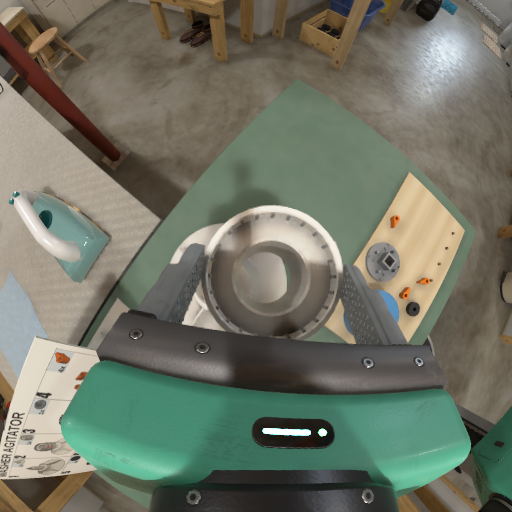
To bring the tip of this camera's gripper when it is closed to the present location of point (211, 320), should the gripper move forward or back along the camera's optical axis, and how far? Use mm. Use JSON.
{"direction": "forward", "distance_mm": 274}

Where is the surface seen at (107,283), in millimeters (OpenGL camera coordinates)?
(-300, -56, -459)

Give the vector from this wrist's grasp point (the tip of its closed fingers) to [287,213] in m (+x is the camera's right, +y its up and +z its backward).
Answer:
(0.009, 0.035, 0.002)

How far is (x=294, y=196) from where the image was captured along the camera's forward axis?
0.485 m

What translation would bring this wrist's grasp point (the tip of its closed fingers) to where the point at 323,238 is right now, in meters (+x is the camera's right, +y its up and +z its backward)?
(0.032, 0.019, 0.002)

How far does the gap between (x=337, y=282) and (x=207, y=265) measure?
0.083 metres

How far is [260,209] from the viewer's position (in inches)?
6.35

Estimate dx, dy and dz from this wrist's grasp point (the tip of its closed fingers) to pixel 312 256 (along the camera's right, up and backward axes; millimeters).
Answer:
(27, 7, -9)

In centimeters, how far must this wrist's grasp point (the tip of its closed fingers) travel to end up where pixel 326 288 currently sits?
4.0

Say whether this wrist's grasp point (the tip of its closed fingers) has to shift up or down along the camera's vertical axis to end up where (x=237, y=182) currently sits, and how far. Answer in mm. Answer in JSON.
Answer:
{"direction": "up", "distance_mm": 150}

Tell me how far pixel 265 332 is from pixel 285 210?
8.2 cm

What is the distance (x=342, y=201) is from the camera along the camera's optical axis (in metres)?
0.487

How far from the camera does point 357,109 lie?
1432 mm

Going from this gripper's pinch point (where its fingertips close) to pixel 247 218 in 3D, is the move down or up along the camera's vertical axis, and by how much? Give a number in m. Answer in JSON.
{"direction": "up", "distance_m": 0.032}

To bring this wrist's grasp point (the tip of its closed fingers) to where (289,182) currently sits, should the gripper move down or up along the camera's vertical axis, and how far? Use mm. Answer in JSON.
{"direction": "up", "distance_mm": 151}

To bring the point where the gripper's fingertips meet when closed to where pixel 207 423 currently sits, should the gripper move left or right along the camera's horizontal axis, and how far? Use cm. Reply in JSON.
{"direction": "left", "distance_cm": 2.2}

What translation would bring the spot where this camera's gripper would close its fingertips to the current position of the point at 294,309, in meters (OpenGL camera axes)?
(0.014, -0.029, -0.006)

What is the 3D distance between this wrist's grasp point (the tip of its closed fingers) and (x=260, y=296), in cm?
28.6

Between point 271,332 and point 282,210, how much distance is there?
81 mm

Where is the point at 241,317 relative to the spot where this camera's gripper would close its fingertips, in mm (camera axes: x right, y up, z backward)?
(-21, -34, -4)
